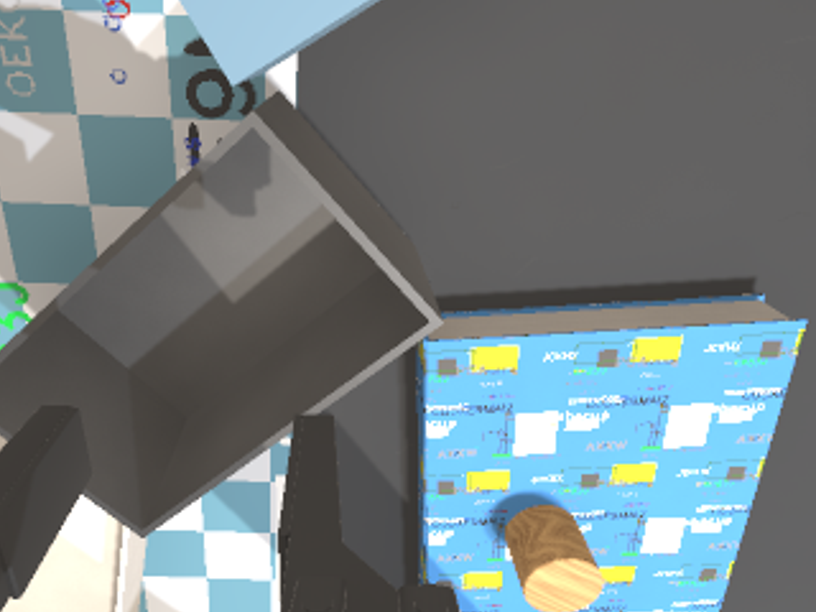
Cam view up-or-down from the tool axis for the book: Down.
Cam view up-or-down from the tool axis for the cylinder: Down.
gripper approach distance the cylinder: 5.0cm.
the bin seen at (215, 320) forward offset from the fingertips along the tool axis: 8.9cm.
the cylinder L/R of the jaws: Right.
camera-to-book distance: 20.6cm.
